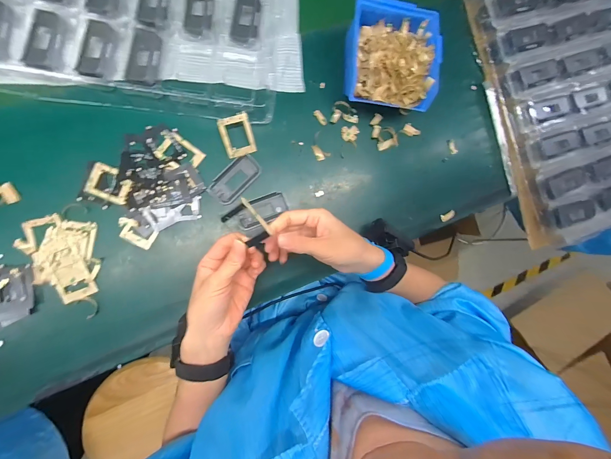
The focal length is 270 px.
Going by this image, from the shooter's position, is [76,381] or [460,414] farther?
[76,381]

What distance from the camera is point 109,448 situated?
2.002 feet

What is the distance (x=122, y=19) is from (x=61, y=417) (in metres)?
0.76

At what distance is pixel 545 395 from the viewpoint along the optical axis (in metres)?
0.21

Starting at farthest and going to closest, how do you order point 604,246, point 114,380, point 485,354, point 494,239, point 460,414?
point 494,239
point 604,246
point 114,380
point 485,354
point 460,414

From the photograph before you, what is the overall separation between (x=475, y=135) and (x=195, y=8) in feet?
1.59

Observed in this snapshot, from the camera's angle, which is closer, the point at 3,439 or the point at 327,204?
the point at 327,204

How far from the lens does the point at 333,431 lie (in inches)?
8.69

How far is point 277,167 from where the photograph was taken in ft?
1.30

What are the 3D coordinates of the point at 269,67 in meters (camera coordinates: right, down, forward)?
(-0.052, -0.235, 0.396)

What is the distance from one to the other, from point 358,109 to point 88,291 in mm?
456

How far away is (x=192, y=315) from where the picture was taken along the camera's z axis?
0.29 meters

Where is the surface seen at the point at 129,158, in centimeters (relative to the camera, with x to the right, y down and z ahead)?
(-23.3, -9.4, 36.1)

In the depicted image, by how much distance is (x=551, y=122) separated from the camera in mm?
478

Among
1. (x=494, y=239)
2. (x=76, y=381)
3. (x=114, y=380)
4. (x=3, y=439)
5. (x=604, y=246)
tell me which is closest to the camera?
(x=76, y=381)

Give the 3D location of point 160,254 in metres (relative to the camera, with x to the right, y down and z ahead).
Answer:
(-0.199, 0.035, 0.375)

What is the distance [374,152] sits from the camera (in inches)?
16.98

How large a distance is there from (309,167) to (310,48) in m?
0.18

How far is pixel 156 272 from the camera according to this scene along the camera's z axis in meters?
0.38

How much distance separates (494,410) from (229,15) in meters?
0.54

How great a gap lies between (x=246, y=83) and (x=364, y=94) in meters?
0.17

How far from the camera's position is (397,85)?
385mm

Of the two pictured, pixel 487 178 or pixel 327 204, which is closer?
pixel 327 204
